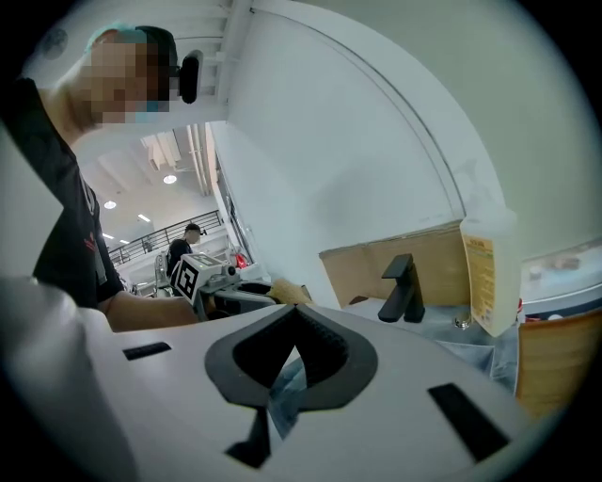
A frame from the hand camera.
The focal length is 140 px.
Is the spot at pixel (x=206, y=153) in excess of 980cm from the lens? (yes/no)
no

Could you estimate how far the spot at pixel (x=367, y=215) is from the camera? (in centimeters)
approx. 45.3cm

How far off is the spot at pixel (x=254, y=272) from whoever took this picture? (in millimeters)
approx. 1277mm

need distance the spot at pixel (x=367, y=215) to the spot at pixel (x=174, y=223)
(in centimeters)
approx. 744.5cm

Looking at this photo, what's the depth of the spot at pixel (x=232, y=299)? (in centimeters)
approx. 17.9cm

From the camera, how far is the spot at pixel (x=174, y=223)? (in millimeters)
approx. 5142mm

